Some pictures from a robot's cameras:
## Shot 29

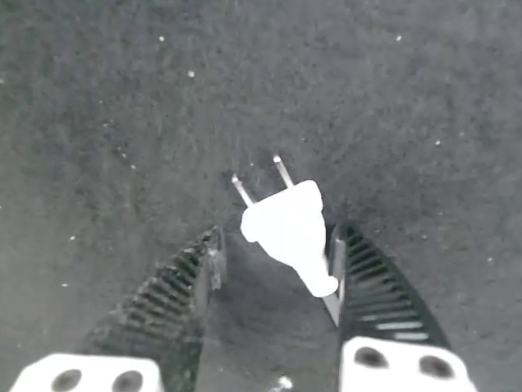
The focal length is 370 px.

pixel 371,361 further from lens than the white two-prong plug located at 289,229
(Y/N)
N
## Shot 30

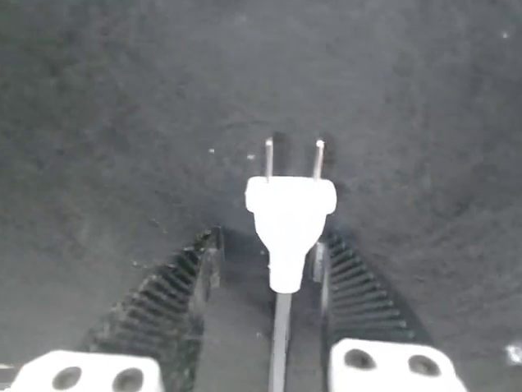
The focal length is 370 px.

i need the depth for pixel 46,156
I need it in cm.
~10.6 cm
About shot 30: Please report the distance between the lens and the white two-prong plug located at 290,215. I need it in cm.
~10.0 cm
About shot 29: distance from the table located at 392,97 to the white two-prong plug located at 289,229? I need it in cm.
~4.8 cm
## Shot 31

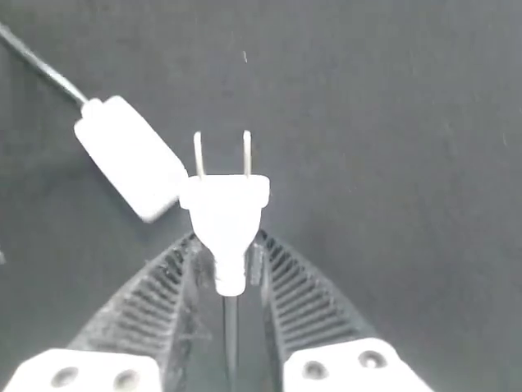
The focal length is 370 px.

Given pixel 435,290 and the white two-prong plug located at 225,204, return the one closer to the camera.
the white two-prong plug located at 225,204
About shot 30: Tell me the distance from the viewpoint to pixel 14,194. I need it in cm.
~11.2 cm
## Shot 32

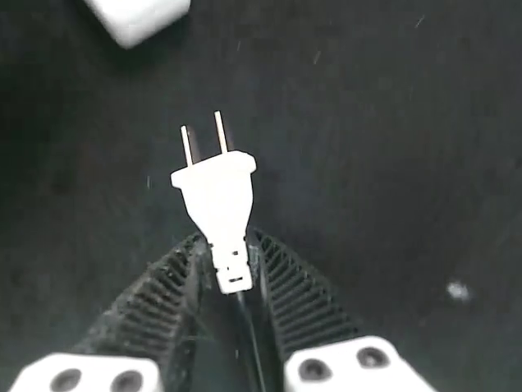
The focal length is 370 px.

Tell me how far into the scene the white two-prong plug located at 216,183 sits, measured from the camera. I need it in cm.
~11.1 cm
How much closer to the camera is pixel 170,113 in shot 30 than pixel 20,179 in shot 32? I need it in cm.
2.2 cm
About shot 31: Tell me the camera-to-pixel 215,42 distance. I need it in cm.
~20.8 cm
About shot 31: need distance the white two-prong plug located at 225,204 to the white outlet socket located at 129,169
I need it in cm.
~8.1 cm
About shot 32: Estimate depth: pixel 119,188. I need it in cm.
~12.9 cm
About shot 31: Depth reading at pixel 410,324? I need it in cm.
~20.6 cm
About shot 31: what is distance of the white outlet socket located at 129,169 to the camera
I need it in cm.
~17.0 cm
